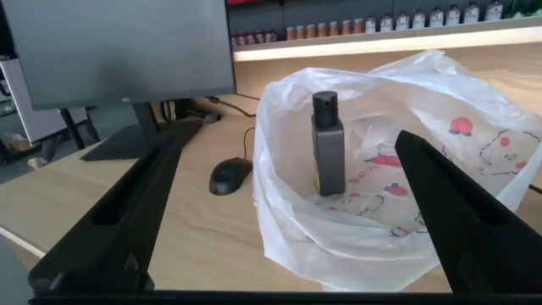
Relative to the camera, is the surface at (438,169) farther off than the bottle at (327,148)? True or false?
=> false
